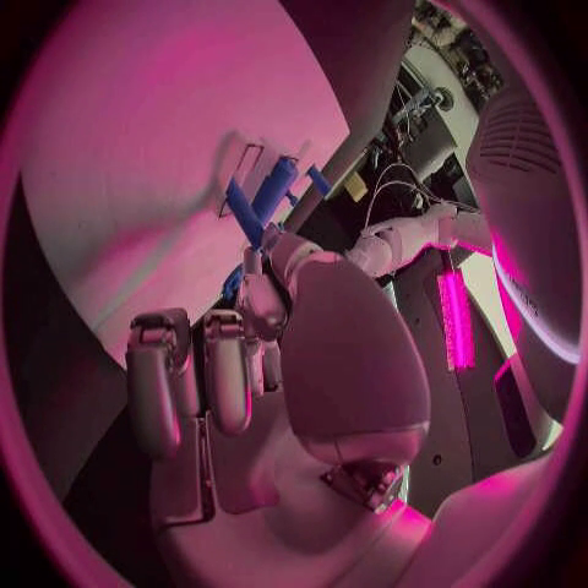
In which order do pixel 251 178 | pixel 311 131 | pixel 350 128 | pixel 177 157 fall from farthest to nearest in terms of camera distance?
1. pixel 350 128
2. pixel 311 131
3. pixel 251 178
4. pixel 177 157

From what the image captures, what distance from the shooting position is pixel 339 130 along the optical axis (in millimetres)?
205

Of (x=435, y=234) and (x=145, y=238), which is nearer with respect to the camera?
(x=145, y=238)

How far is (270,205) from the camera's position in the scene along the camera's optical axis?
14.0cm

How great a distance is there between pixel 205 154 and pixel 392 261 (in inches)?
16.82

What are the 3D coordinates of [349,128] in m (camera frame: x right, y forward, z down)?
(0.107, 0.228, -0.238)

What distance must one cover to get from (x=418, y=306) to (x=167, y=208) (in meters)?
2.920

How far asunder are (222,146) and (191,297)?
181mm

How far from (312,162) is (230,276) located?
0.221 meters

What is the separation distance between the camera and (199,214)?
4.50 inches

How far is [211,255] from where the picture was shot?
0.184 metres

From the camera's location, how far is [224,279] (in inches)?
12.11

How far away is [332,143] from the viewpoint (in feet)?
0.752

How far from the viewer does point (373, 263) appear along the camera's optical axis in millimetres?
360

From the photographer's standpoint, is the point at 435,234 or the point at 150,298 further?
the point at 435,234

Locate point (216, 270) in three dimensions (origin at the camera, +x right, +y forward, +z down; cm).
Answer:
(-11.0, 23.0, -2.8)

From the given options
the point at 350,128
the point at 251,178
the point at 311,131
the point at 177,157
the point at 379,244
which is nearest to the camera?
the point at 177,157

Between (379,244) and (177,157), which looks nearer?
(177,157)

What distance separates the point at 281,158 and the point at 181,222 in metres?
0.087

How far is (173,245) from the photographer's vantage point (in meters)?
0.110

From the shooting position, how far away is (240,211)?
0.111 m

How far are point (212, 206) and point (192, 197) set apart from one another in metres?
0.026

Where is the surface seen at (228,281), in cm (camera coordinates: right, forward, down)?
(-12.1, 31.1, -1.9)
